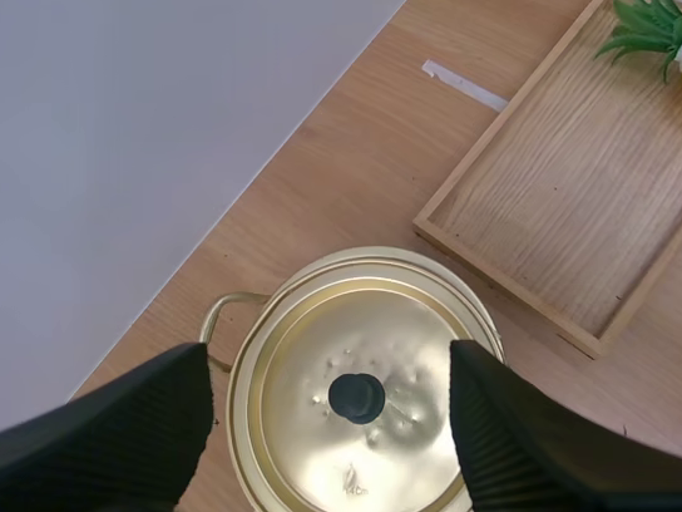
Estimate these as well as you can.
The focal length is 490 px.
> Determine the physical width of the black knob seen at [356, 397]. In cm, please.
3.2 centimeters
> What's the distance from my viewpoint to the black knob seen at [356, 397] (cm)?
26.4 centimeters
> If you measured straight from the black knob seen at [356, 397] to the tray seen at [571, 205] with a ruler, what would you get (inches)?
8.5 inches
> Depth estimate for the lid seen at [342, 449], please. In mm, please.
284 millimeters
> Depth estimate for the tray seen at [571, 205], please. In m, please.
0.364 meters
